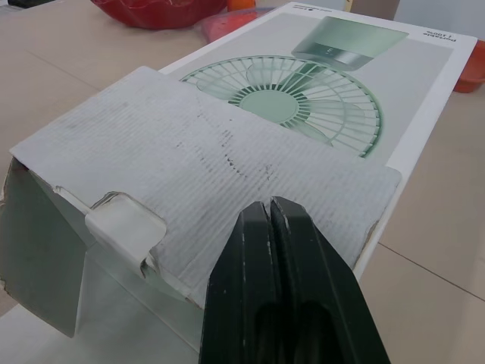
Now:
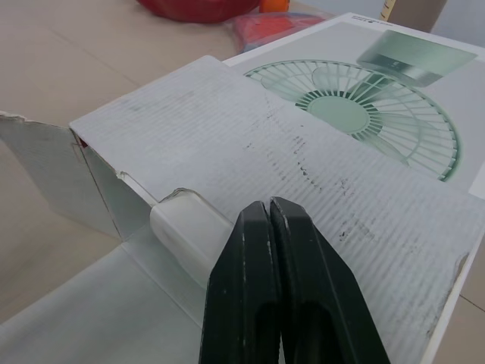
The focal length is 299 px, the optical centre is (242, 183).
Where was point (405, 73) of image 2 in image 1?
[338, 58]
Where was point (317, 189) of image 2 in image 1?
[243, 177]
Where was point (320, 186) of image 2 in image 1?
[246, 174]
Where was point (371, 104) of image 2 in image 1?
[301, 93]
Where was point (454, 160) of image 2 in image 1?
[375, 136]
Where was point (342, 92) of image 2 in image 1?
[274, 85]
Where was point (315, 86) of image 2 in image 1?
[249, 82]
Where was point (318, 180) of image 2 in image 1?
[244, 168]
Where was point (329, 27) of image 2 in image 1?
[268, 23]
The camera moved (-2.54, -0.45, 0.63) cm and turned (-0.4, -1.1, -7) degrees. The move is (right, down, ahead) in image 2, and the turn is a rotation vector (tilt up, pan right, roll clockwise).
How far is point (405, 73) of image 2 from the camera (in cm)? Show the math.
Match in image 1: (338, 58)
Lens distortion: small
With the camera's turn undone = (338, 58) rotated by (0.4, 1.1, 7) degrees = (359, 68)
Parallax in x = 359 - 405 = -46 px
Pixels from centre = 359 - 242 = 117 px
Depth = (focal length * move right - pixels from centre * move ahead) / parallax = (299 * (-2.54) - 117 * 0.63) / (-46) = (-759.46 - 73.71) / (-46) = -833.17 / (-46) = 18.1 cm
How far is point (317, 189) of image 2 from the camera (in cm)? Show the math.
Match in image 1: (243, 177)
Lens distortion: small
With the camera's turn undone = (243, 177) rotated by (0.4, 1.1, 7) degrees = (250, 175)
Parallax in x = 250 - 317 = -67 px
Pixels from centre = 250 - 242 = 8 px
Depth = (focal length * move right - pixels from centre * move ahead) / parallax = (299 * (-2.54) - 8 * 0.63) / (-67) = (-759.46 - 5.04) / (-67) = -764.5 / (-67) = 11.4 cm
